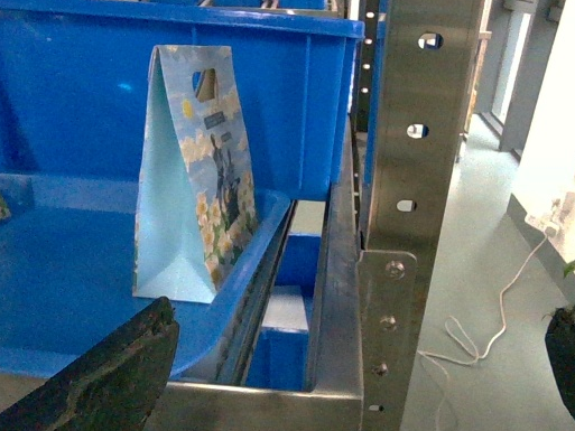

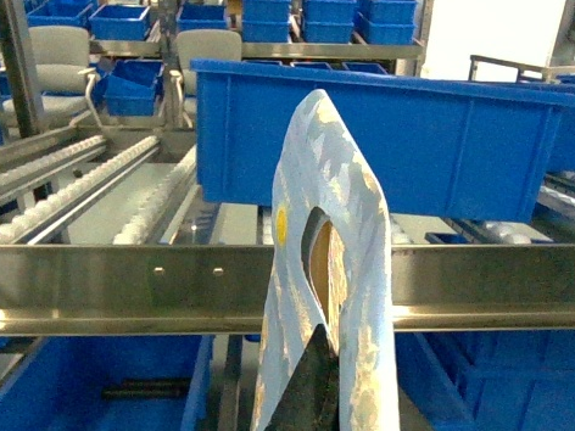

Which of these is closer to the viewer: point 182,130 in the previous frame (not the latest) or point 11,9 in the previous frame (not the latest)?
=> point 182,130 in the previous frame (not the latest)
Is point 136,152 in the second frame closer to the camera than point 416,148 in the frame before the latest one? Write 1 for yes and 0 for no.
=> 0
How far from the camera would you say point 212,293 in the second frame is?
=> 19.7 inches
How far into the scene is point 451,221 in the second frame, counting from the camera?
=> 26.4 inches
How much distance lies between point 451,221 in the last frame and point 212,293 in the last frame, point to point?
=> 14.0 inches
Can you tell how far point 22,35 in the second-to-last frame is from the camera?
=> 16.2 inches
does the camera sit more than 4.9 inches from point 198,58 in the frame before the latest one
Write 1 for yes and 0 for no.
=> 1
